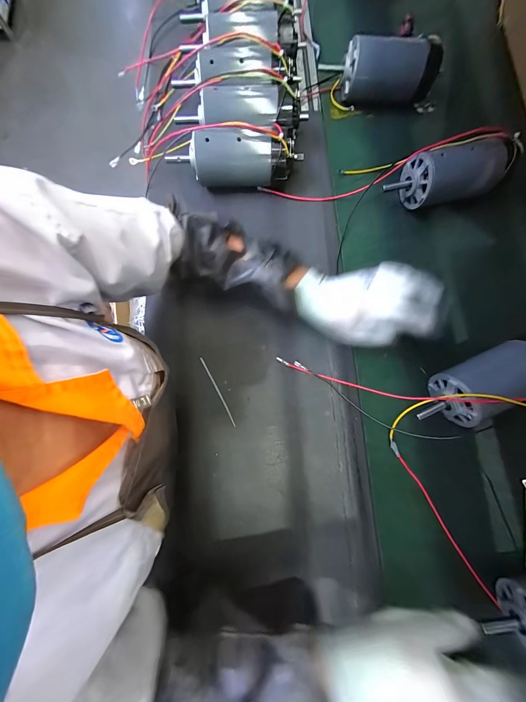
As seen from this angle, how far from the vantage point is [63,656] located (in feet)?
0.49

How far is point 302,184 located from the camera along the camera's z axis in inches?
19.03

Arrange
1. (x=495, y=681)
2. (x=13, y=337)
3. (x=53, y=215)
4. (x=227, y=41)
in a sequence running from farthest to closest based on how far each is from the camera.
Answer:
(x=227, y=41)
(x=495, y=681)
(x=53, y=215)
(x=13, y=337)

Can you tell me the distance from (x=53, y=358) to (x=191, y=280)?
27.5 centimetres

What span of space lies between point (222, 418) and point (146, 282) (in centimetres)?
22.4

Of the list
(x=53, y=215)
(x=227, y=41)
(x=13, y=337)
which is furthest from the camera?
(x=227, y=41)

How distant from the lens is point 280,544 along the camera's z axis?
0.36 meters

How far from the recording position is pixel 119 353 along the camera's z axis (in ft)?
0.73

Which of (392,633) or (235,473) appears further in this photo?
(235,473)

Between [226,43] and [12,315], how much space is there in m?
0.56

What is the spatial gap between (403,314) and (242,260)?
0.21 m

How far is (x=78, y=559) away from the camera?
0.18m

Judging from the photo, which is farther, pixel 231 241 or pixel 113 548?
pixel 231 241

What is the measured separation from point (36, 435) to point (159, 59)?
2.479 ft

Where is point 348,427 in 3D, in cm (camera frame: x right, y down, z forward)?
(13.1, 11.7, 38.9)

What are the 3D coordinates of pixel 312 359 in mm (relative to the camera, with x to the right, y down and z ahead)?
(79, 13, 405)

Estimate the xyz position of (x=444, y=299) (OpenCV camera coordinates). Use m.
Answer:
(0.211, -0.060, 0.296)

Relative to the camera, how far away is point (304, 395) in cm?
40.1

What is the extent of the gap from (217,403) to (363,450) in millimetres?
234

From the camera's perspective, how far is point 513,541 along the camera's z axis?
0.37 metres

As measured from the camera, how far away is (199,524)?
0.36m

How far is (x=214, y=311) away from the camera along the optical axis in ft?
1.43

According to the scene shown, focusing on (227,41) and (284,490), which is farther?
(227,41)
